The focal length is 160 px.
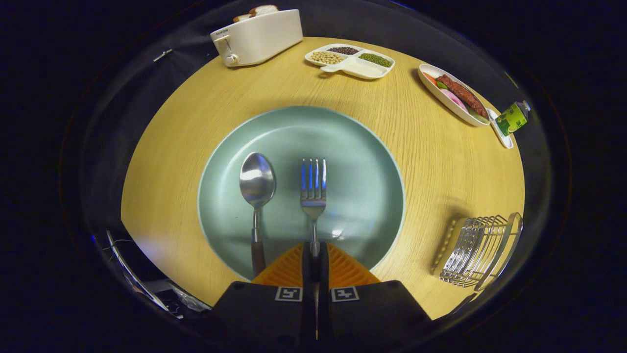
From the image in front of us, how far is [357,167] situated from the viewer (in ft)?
0.53

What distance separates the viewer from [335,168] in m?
0.16

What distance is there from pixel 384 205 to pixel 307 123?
0.13 metres

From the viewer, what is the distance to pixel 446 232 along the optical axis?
147 millimetres

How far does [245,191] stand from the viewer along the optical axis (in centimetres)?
15.3

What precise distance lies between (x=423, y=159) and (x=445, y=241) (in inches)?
4.98

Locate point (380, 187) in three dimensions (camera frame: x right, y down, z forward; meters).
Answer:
(0.063, 0.005, 0.152)

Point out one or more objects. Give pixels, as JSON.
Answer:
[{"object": "toaster", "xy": [257, 37]}, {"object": "green bottle", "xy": [513, 117]}]

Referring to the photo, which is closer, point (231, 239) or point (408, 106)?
point (231, 239)

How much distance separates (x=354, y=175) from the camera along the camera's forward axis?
0.521 ft

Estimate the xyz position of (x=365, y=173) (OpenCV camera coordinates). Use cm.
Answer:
(4.9, -1.1, 15.8)

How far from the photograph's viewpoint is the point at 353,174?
159 mm

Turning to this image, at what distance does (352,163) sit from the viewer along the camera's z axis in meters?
0.16

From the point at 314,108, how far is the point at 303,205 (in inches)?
4.42

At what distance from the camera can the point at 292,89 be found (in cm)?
20.0

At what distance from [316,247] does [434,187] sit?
0.524 ft

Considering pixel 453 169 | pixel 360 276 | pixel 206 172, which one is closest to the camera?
pixel 360 276

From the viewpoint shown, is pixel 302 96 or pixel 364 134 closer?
pixel 364 134
